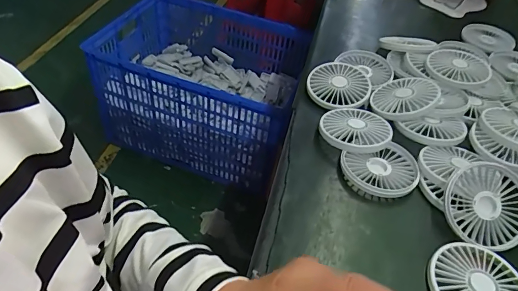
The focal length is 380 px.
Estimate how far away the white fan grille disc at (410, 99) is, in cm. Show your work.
Edges: (370, 102), (441, 95)
True size ≈ 9.6 cm
Size in pixels = √((441 - 370)² + (102 - 95)²) = 71 px
Distance = focal length · true size / size in pixels = 380 · 9.6 / 71 = 51.4 cm
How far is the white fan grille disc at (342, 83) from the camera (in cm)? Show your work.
Edges: (306, 85), (371, 85)
True size ≈ 9.1 cm
Size in pixels = 371 - 306 = 65 px
Distance = focal length · true size / size in pixels = 380 · 9.1 / 65 = 53.2 cm
